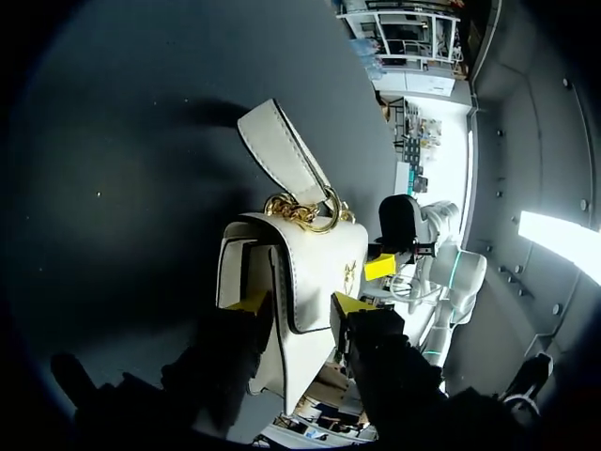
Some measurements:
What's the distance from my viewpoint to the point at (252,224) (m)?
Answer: 0.105m.
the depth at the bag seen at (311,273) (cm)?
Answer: 11.2cm.
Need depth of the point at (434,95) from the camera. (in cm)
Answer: 309.7cm.
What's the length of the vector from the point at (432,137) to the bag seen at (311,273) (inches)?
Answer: 235.4in.
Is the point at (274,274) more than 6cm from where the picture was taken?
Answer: Yes.
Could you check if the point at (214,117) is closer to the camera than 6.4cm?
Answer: No.
